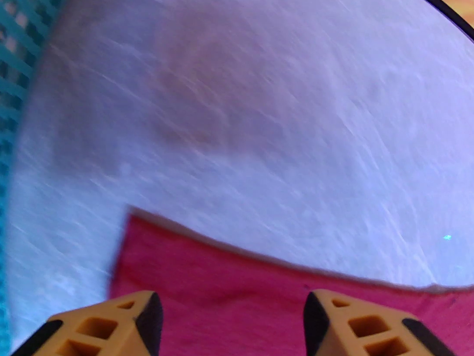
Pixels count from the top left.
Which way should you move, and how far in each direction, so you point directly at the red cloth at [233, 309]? right by 0.012 m, then down by 0.061 m
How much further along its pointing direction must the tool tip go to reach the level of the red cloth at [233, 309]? 0.029 m
